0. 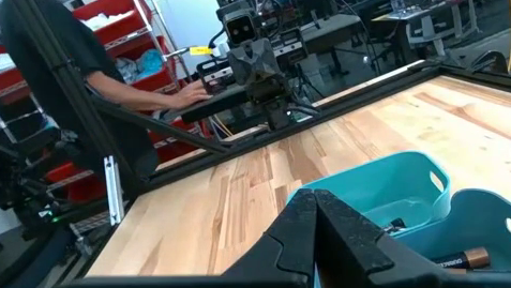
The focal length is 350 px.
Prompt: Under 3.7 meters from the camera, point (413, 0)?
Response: Yes

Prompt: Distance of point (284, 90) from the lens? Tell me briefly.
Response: Roughly 0.73 meters.

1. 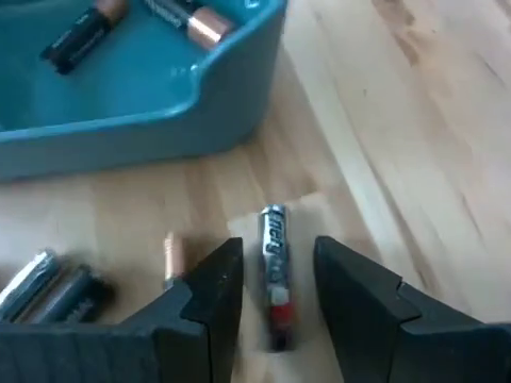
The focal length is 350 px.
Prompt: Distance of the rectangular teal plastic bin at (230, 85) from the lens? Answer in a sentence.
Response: I'd say 0.09 meters.

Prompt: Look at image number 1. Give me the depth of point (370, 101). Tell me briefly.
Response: Estimated at 0.13 meters.

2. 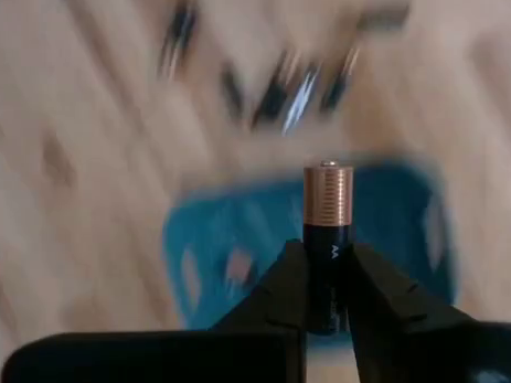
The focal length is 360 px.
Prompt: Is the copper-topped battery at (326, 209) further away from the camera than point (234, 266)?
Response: No

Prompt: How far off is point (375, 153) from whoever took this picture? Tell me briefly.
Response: Estimated at 0.24 meters.

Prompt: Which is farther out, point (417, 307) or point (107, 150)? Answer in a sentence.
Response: That would be point (107, 150).

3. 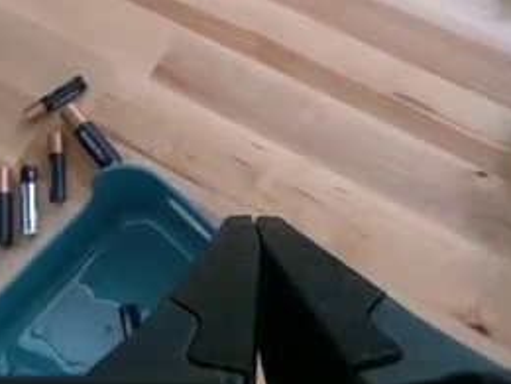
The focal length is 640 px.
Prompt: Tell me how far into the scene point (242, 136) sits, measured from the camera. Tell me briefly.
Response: Roughly 0.40 meters from the viewpoint.

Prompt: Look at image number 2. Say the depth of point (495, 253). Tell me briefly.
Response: 0.23 meters.

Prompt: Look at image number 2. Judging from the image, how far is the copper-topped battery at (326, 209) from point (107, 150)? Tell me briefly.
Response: Around 0.22 meters, point to point.

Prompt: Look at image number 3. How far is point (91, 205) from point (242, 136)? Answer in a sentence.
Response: It comes to 0.11 meters.

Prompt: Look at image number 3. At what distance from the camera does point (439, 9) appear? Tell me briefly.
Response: Approximately 0.42 meters.

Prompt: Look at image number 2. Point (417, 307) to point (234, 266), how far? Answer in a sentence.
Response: That's roughly 0.21 meters.

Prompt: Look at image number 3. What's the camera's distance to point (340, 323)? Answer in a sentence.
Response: I'd say 0.07 meters.

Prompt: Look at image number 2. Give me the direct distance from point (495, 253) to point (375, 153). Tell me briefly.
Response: ~0.11 meters

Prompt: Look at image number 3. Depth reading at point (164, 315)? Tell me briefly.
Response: 0.07 meters, roughly.

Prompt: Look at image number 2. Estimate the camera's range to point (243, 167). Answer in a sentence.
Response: It's roughly 0.26 meters from the lens.

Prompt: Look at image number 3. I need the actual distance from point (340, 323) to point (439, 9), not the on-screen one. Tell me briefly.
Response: Approximately 0.39 meters.

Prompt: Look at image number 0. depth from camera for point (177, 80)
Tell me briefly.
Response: Around 2.52 meters.

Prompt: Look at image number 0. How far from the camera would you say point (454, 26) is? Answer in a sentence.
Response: It's 2.64 meters away.

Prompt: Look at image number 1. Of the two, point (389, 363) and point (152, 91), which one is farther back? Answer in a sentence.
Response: Point (152, 91) sits farther back.

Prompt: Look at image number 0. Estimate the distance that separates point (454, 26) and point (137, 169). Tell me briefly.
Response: Around 2.78 meters, point to point.

